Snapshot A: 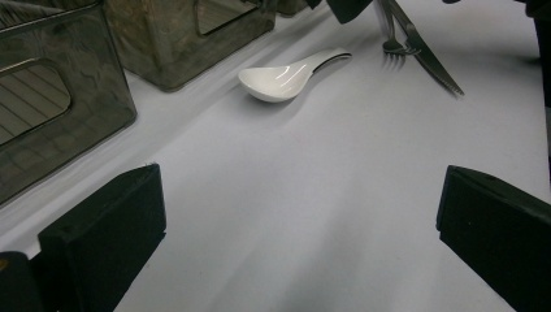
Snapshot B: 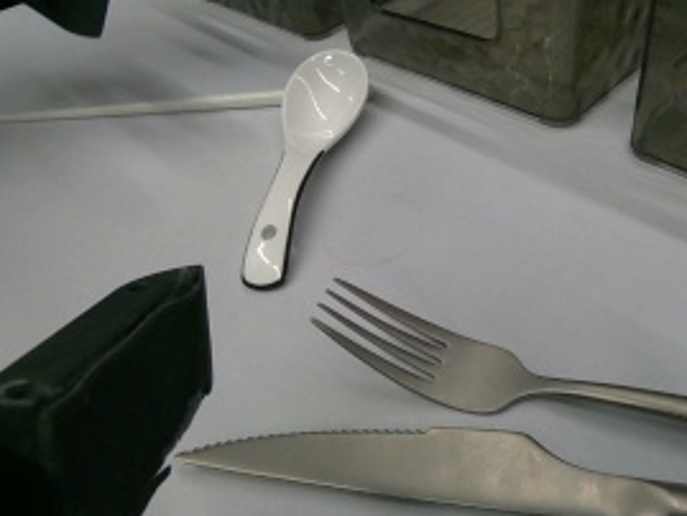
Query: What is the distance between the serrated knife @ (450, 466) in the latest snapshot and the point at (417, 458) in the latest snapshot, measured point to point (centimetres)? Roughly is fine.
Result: 1
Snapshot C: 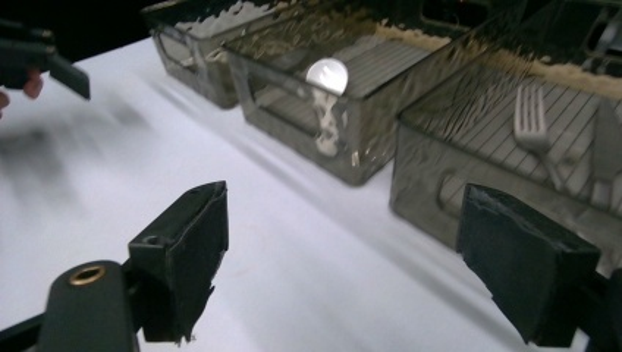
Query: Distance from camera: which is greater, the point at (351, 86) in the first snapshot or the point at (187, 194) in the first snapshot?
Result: point at (351, 86) in the first snapshot
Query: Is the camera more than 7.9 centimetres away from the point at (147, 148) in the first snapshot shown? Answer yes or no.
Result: yes
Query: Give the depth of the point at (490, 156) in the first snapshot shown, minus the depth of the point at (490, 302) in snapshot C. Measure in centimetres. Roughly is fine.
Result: 4
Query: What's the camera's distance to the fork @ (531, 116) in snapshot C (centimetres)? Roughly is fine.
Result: 28
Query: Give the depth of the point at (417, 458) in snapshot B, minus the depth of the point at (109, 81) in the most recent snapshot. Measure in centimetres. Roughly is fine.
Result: -28
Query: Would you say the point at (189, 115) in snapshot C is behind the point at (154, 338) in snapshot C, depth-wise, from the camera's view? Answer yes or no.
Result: yes
